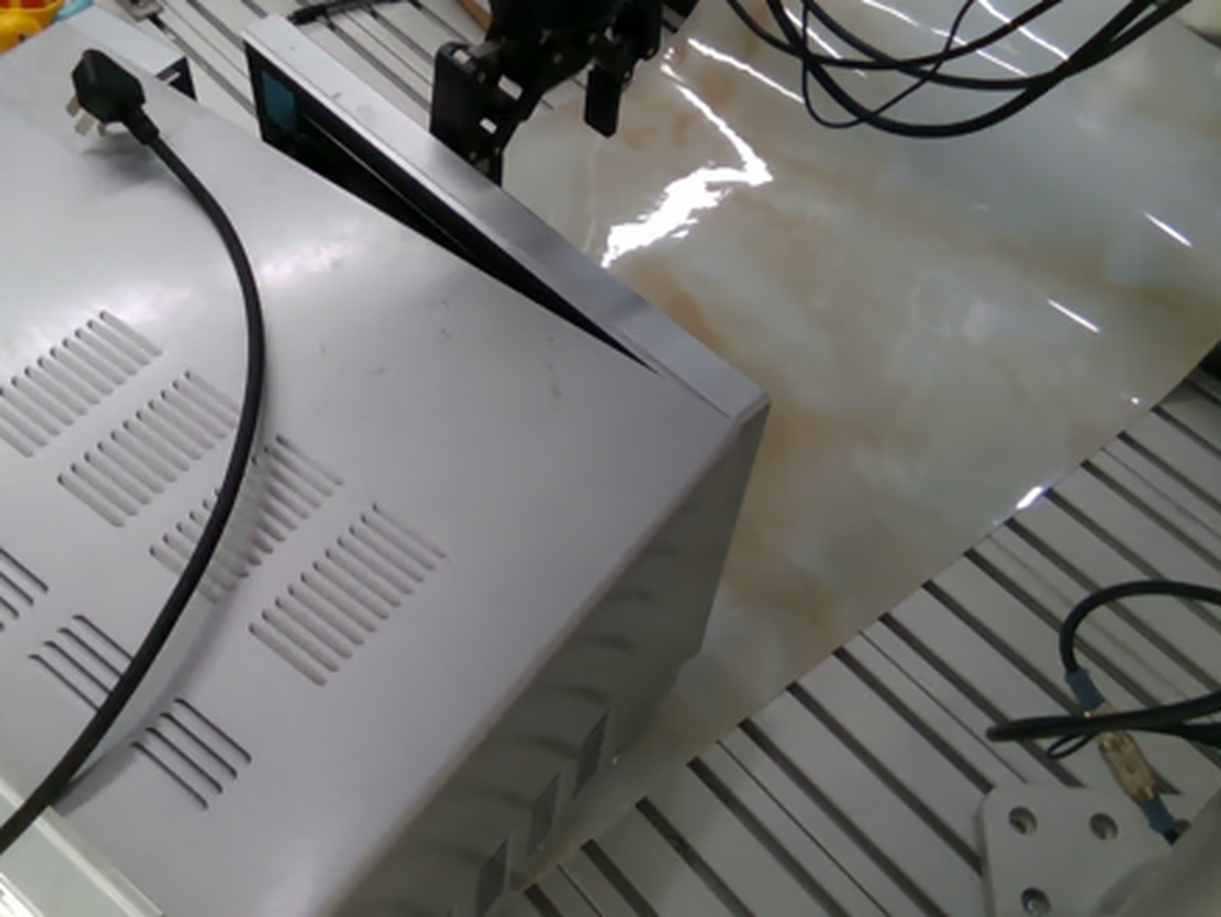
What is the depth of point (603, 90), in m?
0.743
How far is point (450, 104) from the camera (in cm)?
66.0
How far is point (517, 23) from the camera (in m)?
0.642
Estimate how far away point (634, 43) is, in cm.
73.1
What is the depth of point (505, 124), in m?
0.681
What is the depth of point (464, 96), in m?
0.648
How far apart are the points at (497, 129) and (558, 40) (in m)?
0.055
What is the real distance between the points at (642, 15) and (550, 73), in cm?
7.7
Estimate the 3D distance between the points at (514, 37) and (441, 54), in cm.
3.7
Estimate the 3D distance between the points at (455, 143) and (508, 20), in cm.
6.9
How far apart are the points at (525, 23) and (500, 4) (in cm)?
1.6
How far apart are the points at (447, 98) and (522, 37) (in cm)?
4.9
